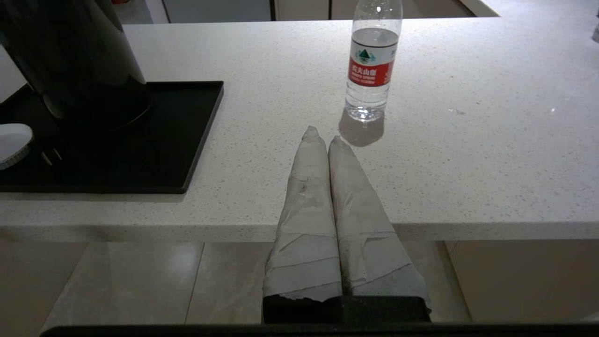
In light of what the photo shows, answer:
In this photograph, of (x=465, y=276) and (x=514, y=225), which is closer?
(x=514, y=225)

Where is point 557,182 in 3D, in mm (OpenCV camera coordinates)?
(317, 16, 374)

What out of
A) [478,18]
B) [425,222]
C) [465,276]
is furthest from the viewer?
[465,276]

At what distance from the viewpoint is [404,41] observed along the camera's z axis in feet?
2.129

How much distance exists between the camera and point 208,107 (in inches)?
18.94

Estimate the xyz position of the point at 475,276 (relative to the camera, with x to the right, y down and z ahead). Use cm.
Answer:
(56.6, 35.1, 98.3)

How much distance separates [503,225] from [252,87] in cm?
42.3

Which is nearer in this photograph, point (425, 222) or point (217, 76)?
point (425, 222)

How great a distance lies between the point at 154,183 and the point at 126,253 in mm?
1039

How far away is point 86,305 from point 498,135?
1.364m

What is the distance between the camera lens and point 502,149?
1.362 feet

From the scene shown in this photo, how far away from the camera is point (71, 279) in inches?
45.14

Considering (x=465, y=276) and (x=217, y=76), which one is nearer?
(x=217, y=76)

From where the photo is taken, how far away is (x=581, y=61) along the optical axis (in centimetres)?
57.8

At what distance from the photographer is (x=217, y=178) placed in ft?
1.261

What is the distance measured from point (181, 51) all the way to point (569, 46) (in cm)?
81.2

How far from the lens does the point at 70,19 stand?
0.337m

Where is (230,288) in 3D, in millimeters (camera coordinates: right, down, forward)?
(-266, 437, 1111)

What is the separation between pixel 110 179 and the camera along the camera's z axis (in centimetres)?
37.9

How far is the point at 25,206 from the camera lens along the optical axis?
0.358 metres

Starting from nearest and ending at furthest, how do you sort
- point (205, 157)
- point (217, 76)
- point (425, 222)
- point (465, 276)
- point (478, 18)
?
point (425, 222) → point (205, 157) → point (217, 76) → point (478, 18) → point (465, 276)

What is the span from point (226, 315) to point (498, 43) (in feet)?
3.657

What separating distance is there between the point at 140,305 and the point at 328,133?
41.10 inches
